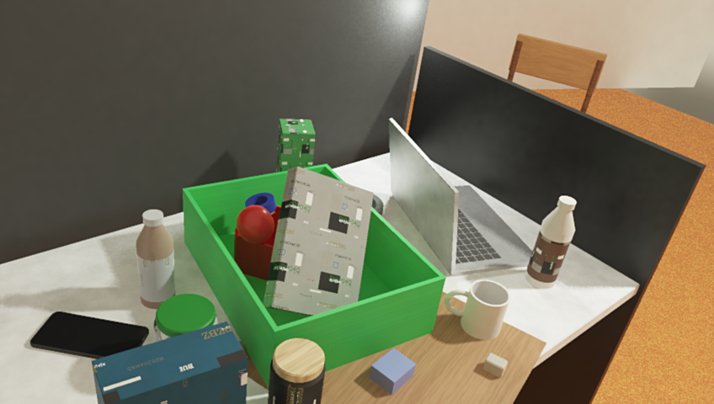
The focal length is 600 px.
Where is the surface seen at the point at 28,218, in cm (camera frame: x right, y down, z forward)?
(-58.9, 2.9, 108.0)

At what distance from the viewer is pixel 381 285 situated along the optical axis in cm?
111.5

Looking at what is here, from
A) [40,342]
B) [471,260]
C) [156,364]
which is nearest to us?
[156,364]

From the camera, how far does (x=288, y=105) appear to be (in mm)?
1350

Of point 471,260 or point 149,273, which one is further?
point 471,260

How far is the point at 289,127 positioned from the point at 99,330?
1.716ft

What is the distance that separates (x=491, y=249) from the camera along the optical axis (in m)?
1.249

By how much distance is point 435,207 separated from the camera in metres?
1.163

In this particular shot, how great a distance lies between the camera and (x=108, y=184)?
3.777 feet

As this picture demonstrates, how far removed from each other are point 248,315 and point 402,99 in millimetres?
868

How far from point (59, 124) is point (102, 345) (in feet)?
1.293

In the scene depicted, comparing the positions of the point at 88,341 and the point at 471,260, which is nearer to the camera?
the point at 88,341

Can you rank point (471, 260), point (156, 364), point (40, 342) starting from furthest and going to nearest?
point (471, 260) > point (40, 342) > point (156, 364)

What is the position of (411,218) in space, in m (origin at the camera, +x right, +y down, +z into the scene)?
(0.119, 0.036, 1.317)

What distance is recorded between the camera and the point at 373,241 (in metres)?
1.126

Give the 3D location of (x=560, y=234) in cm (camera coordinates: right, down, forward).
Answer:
(37.5, 6.0, 111.1)

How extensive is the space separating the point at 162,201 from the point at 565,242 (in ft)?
2.643

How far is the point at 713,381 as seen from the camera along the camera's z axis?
2.249 metres

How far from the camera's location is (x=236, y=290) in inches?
36.71

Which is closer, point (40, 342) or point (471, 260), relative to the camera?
point (40, 342)

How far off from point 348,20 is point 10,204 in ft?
2.532

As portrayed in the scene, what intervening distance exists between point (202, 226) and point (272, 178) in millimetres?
202

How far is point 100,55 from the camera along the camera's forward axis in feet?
3.367
